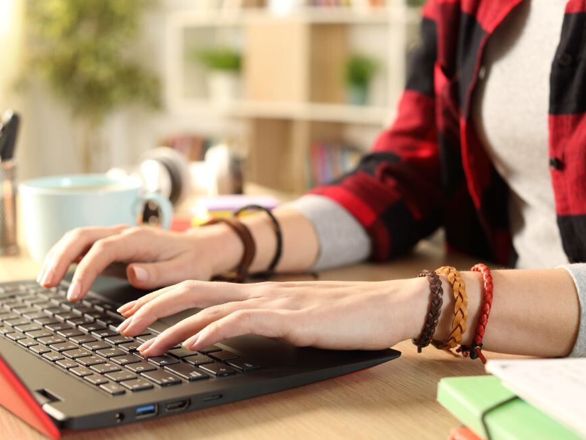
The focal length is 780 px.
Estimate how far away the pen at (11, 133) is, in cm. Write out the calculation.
Edge pixels: (14, 111), (6, 161)
Real span parallel to the image plane ≈ 6.9 cm
Apparent span = √((14 − 6)² + (161 − 111)²) = 51 px
Depth = focal length × real span ÷ apparent span = 780 × 6.9 ÷ 51 = 105.5 cm
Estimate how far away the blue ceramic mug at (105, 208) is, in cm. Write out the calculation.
Edge pixels: (19, 237), (167, 199)
Real span parallel to the image plane ≈ 18.7 cm
Apparent span = √((167 − 19)² + (237 − 199)²) = 153 px
Depth = focal length × real span ÷ apparent span = 780 × 18.7 ÷ 153 = 95.3 cm
